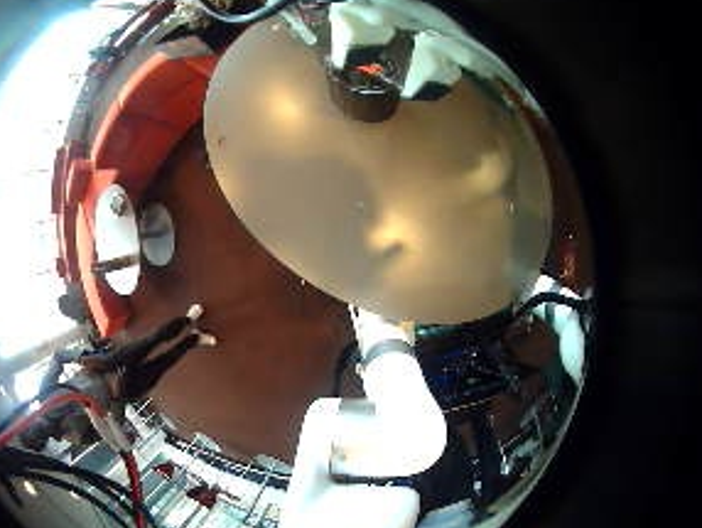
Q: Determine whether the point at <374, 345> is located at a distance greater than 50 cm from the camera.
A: no
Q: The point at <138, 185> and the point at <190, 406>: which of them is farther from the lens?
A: the point at <190, 406>
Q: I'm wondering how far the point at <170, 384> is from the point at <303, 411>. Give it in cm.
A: 206.9 cm
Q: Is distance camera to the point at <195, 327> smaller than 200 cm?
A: yes
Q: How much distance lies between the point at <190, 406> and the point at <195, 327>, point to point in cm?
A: 171.4 cm
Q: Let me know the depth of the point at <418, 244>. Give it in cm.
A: 33.3 cm
